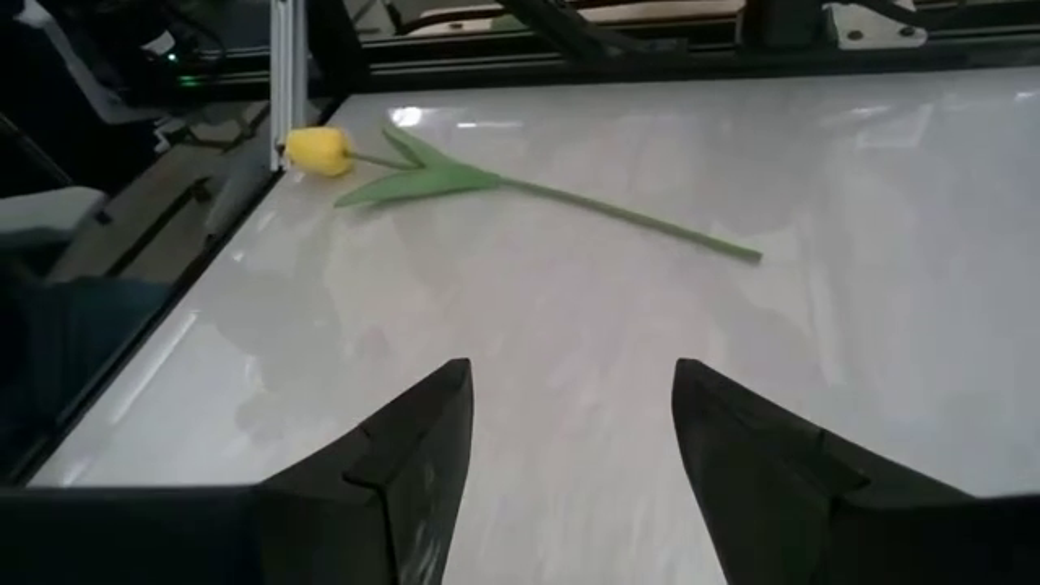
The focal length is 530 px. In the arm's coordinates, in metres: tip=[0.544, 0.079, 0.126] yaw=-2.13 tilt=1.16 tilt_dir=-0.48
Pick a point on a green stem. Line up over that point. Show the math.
Green stem: at (749, 254)
Going straight down, the gripper lands at: (613, 572)
Offset right in the image: about 0.087 m
Offset up in the image: about 0.145 m
Image right, in the arm's axes = (cos(yaw), sin(yaw)) = (cos(-2.13), sin(-2.13)) = (-0.531, -0.848)
Image up, in the arm's axes = (-sin(yaw), cos(yaw)) = (0.848, -0.531)
Move = offset right * image right + offset up * image up = 0.087 * (-0.531, -0.848) + 0.145 * (0.848, -0.531) = (0.077, -0.151) m
Target = tip + move = (0.544, 0.079) + (0.077, -0.151) = (0.621, -0.072) m
Distance to move = sqrt(0.077^2 + (-0.151)^2) = 0.169 m
Already lined up (within 0.02 m)? 0.169 >= 0.02, so no
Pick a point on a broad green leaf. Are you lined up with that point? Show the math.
Broad green leaf: at (446, 179)
Going straight down, the gripper lands at: (613, 572)
Offset right in the image: about -0.084 m
Offset up in the image: about 0.245 m
Image right, in the arm's axes = (cos(yaw), sin(yaw)) = (cos(-2.13), sin(-2.13)) = (-0.531, -0.848)
Image up, in the arm's axes = (-sin(yaw), cos(yaw)) = (0.848, -0.531)
Move = offset right * image right + offset up * image up = -0.084 * (-0.531, -0.848) + 0.245 * (0.848, -0.531) = (0.252, -0.059) m
Target = tip + move = (0.544, 0.079) + (0.252, -0.059) = (0.796, 0.020) m
Distance to move = sqrt(0.252^2 + (-0.059)^2) = 0.259 m
Lined up (within 0.02 m)? 0.259 >= 0.02, so no
